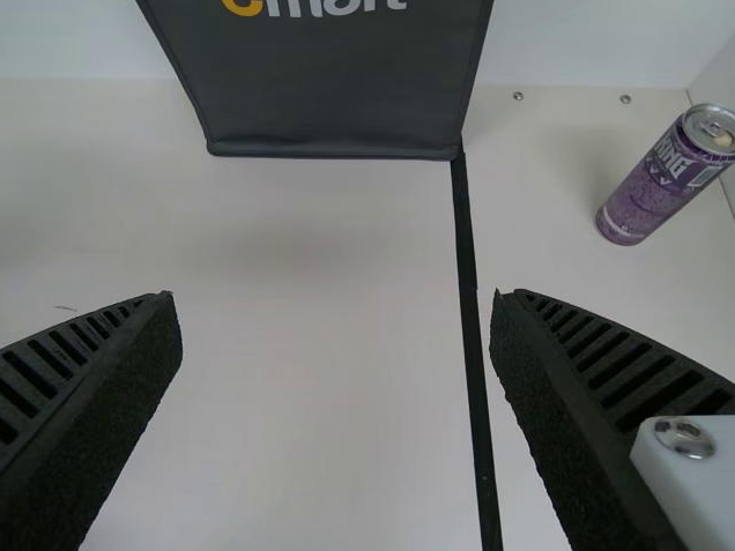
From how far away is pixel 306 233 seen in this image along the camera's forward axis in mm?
495

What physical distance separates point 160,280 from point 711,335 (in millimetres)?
565

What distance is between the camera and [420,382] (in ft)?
1.405

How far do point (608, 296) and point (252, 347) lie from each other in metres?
0.366

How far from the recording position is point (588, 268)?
1.579 feet

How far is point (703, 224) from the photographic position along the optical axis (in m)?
0.507

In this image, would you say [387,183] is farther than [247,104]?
Yes

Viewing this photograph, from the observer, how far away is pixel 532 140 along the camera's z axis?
1.816ft

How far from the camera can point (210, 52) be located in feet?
1.344

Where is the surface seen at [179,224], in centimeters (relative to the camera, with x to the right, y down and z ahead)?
(-20.7, -5.6, 49.8)

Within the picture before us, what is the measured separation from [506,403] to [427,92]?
31.5 centimetres

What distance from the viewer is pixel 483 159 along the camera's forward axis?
540mm

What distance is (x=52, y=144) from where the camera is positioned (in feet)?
1.783

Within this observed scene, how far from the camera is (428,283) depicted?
47.2 centimetres

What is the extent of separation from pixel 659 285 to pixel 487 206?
19.8cm

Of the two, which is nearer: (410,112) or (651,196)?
(651,196)

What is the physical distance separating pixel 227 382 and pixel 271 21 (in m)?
0.322

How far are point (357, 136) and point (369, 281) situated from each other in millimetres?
172

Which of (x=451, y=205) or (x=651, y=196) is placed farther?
(x=451, y=205)

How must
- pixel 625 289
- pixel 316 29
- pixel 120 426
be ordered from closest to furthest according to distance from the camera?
pixel 120 426 < pixel 316 29 < pixel 625 289

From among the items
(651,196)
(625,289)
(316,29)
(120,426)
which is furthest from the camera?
(625,289)

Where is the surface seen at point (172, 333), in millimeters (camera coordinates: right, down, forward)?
(-47, 14, 110)

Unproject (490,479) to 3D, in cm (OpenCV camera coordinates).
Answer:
(10.7, 17.8, 39.4)
